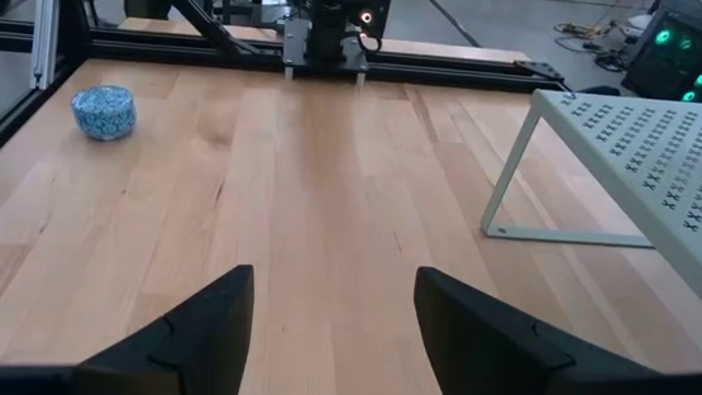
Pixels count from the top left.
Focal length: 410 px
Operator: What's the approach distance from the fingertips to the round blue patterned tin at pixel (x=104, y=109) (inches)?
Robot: 13.2 in
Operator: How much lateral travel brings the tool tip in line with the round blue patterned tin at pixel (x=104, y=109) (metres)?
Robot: Left by 0.213 m
